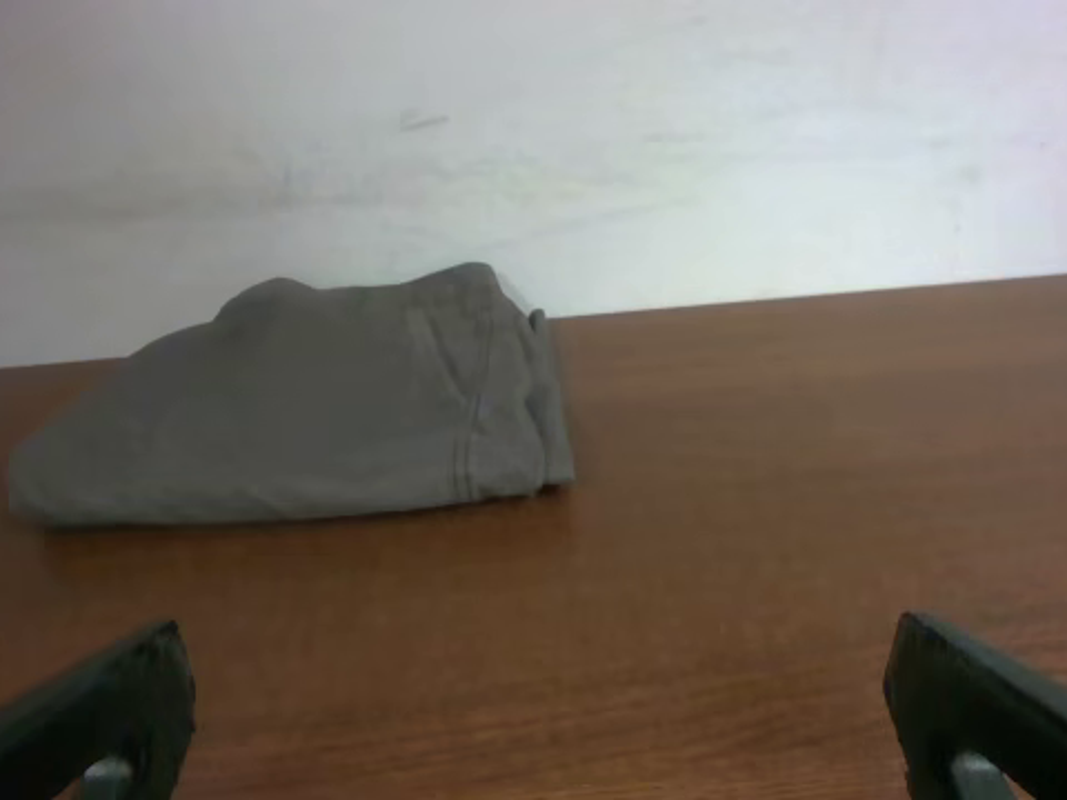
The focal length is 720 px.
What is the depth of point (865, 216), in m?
0.615
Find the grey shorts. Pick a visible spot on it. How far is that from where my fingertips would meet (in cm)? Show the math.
Where the fingertips would meet: at (536, 657), depth ≈ 9.5 cm
Grey shorts: at (296, 401), depth ≈ 46.2 cm
Ahead = object depth − fingertip depth = 46.2 − 9.5 = 36.7 cm
Right of the fingertips ≈ -15.8 cm
Down from the fingertips ≈ -3.5 cm
Straight-line distance = √(ahead² + right² + down²) = √(36.7² + (-15.8)² + (-3.5)²) = 40.1 cm
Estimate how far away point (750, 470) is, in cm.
42.5
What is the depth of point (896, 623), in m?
0.320
